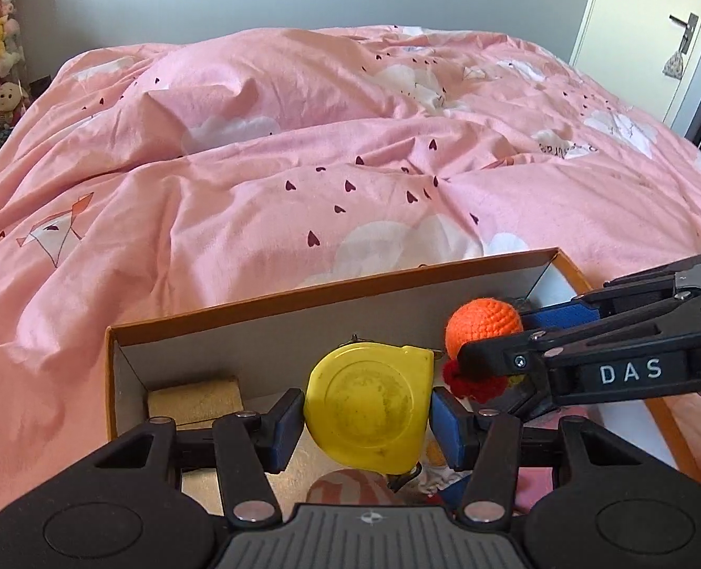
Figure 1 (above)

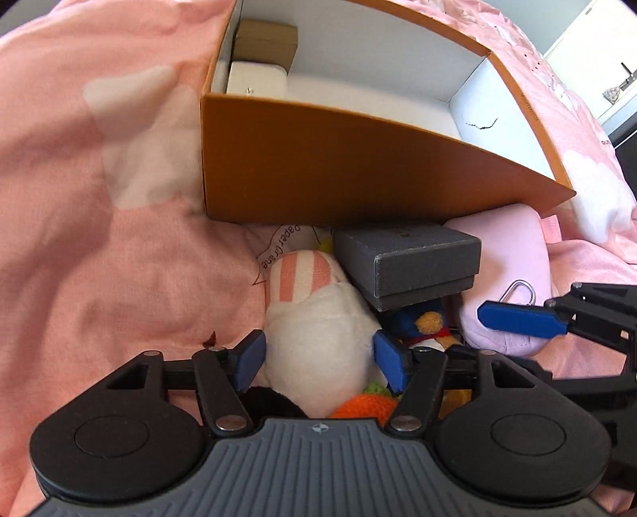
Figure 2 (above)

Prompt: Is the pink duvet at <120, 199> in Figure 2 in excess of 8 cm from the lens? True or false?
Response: true

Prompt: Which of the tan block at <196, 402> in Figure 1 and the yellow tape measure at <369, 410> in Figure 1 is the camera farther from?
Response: the tan block

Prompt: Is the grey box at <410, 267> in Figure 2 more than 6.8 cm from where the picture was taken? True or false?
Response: true

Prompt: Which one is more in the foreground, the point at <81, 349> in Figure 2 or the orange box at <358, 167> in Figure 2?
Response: the point at <81, 349> in Figure 2

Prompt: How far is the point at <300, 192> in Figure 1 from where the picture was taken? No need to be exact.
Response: 38 cm

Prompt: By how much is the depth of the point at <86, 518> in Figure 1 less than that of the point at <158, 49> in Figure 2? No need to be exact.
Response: 12 cm

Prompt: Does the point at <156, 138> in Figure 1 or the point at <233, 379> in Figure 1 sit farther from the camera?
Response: the point at <156, 138> in Figure 1

